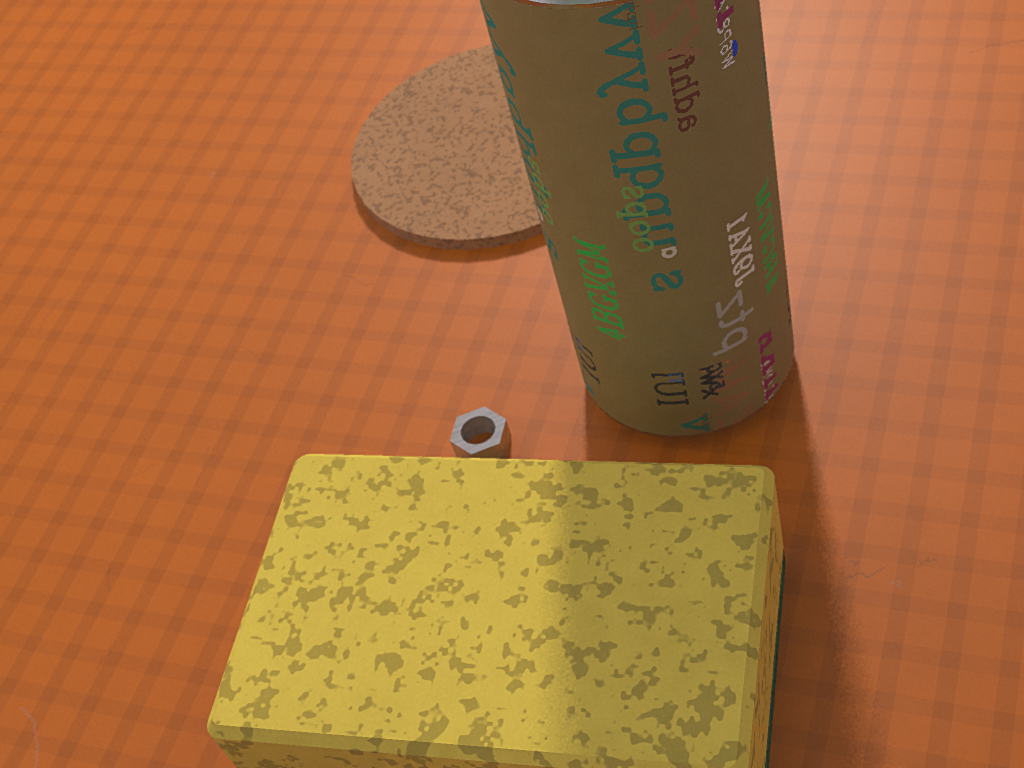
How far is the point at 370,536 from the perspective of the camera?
1.024 ft

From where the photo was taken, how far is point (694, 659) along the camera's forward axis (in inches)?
10.93

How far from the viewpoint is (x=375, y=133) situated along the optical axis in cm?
44.9

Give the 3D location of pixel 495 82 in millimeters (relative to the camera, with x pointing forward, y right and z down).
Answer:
(452, -5, -93)

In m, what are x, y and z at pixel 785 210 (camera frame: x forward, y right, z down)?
(0.397, 0.074, -0.047)

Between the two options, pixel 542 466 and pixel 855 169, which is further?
pixel 855 169

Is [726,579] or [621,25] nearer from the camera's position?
[621,25]

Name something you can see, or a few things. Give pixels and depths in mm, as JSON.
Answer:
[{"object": "nut", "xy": [479, 426], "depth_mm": 368}]

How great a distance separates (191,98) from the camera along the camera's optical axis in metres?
0.488

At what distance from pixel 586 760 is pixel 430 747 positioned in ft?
0.099

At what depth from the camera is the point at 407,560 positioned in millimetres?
306

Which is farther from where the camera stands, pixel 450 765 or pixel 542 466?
pixel 542 466

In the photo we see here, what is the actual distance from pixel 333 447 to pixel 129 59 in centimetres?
20.5

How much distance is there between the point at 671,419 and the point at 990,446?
0.073 metres

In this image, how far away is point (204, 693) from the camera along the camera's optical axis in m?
0.338

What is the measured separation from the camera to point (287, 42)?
496mm

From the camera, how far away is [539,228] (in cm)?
40.9

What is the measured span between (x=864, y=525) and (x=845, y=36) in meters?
0.174
